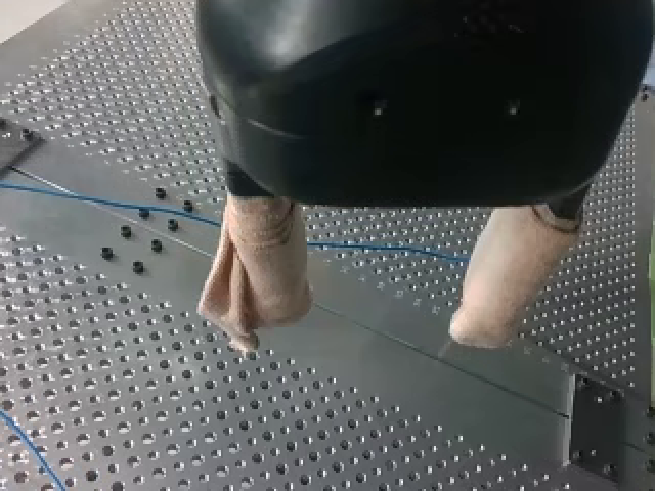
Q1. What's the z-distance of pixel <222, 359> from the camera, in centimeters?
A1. 52

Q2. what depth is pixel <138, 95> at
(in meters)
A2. 0.71

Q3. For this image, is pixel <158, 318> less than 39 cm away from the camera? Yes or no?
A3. No

